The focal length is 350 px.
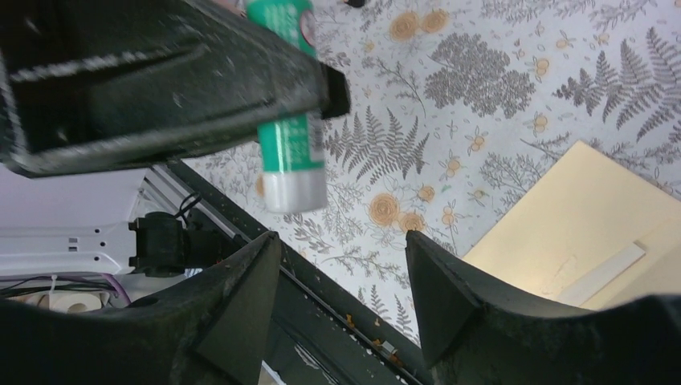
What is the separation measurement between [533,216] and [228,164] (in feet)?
1.572

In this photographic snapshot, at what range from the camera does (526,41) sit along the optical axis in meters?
0.361

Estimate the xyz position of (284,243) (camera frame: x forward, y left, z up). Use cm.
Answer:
(51.5, 8.7, -7.0)

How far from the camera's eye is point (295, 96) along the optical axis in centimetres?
8.8

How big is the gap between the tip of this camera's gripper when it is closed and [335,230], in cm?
31.5

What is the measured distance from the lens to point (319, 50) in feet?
1.717

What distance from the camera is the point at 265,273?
121 mm

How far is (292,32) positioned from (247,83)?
1.9 cm

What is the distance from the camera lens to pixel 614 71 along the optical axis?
315 millimetres

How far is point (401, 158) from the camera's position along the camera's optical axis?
42.4 cm

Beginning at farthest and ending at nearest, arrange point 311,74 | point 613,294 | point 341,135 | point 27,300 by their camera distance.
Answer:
point 27,300, point 341,135, point 613,294, point 311,74

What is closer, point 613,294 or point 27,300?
point 613,294

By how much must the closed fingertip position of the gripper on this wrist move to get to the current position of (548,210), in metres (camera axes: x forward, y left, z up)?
(0.179, -0.195, 0.005)

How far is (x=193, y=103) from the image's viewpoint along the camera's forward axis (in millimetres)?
93

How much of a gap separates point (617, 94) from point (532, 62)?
82 millimetres

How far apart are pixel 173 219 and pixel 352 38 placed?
0.366m

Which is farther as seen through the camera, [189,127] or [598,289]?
[598,289]

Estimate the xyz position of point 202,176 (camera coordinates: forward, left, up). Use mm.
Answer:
(646, 263, 37)

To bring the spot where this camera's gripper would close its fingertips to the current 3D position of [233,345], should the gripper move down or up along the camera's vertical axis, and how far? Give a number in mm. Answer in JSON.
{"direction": "down", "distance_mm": 20}

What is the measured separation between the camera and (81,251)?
414mm

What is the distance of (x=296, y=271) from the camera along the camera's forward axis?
498 mm

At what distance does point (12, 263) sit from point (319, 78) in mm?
463

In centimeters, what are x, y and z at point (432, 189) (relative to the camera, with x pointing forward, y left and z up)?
(39.7, -10.1, 0.8)

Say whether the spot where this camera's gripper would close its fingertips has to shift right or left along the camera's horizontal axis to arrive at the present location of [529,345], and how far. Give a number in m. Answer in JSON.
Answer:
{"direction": "right", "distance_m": 0.028}

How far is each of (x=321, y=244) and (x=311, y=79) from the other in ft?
1.307

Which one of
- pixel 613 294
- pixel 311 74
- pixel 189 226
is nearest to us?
pixel 311 74

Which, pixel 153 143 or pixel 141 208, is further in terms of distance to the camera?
pixel 141 208
